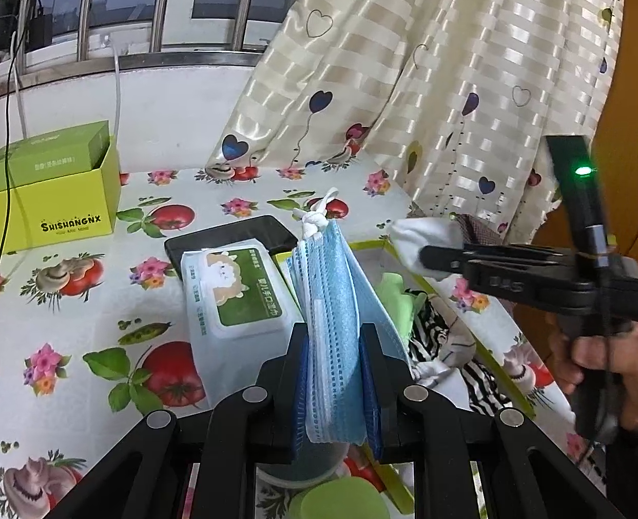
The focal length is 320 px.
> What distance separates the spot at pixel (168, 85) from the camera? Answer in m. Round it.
0.42 m
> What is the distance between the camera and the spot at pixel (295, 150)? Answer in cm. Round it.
57 cm
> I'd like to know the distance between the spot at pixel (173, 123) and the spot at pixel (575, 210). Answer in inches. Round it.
22 in
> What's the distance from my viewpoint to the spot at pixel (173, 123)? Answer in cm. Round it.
47 cm
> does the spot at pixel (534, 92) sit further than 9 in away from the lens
yes
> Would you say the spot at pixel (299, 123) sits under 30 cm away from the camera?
no
